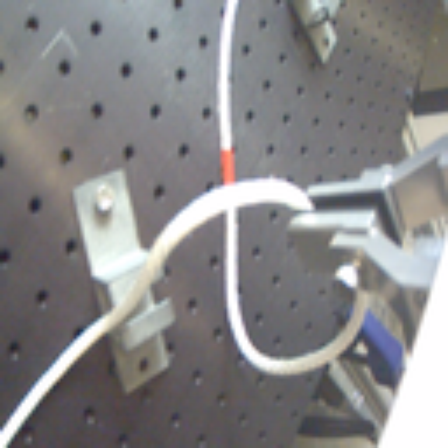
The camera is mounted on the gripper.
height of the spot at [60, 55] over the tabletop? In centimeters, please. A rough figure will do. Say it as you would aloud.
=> zero centimetres
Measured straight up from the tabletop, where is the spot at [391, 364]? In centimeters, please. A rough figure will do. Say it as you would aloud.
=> four centimetres
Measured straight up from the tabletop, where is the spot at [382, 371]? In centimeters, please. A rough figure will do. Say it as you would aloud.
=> three centimetres
